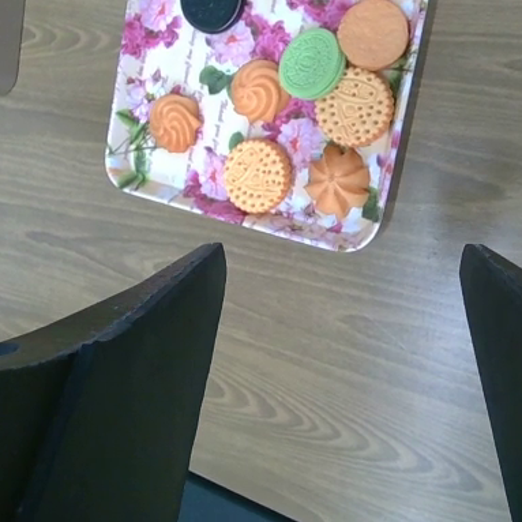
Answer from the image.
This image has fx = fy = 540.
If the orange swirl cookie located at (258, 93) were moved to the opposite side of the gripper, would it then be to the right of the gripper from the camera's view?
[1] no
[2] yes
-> 2
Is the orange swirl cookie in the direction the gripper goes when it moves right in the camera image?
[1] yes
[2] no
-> 2
